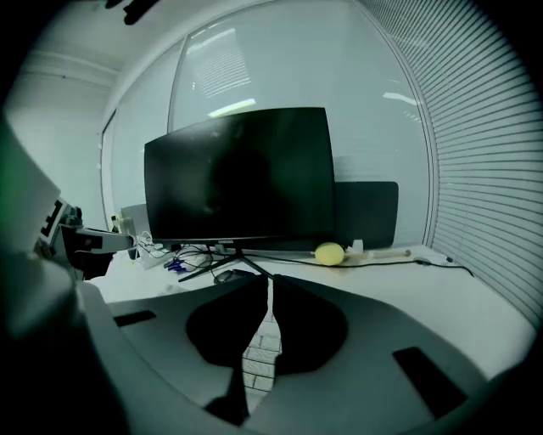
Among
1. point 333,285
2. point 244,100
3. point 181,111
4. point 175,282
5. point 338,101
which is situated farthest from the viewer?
point 181,111

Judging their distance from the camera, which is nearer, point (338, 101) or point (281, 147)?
point (281, 147)

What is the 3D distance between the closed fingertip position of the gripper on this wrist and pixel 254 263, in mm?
317

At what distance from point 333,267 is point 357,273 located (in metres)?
0.075

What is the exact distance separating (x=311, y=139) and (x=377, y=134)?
30.9 cm

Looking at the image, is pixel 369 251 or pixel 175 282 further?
pixel 369 251

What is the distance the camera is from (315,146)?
0.995 ft

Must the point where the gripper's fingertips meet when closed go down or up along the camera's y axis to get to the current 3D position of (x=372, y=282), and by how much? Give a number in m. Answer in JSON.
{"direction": "down", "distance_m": 0.125}

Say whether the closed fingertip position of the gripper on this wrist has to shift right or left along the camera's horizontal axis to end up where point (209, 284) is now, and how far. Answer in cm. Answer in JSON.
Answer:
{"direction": "left", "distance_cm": 16.9}

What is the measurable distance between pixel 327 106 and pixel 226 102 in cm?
43.3

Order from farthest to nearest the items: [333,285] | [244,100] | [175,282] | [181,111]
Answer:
[181,111] > [244,100] > [175,282] > [333,285]

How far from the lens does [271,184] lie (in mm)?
322

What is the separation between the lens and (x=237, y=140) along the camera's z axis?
30.9cm

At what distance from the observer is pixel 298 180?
31.8 cm

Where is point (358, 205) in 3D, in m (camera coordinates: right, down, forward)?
(0.285, -0.029, 0.374)

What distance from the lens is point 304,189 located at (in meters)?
0.321

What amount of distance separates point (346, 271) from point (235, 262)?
1.168 feet

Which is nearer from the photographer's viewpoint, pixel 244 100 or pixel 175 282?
pixel 175 282

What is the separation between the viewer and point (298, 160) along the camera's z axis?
31.1 centimetres

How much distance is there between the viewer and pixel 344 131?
0.383m

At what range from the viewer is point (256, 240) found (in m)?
0.344

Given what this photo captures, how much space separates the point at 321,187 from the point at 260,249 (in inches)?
12.66

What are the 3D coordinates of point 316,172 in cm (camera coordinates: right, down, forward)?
(11.7, -10.6, 31.3)

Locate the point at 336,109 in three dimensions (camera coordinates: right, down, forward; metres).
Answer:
(0.241, -0.390, 0.369)

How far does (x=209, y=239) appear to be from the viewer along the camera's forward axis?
0.350 m

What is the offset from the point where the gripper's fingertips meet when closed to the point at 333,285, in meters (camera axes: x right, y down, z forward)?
(0.164, 0.129, 0.179)

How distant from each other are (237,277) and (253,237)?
0.113 metres
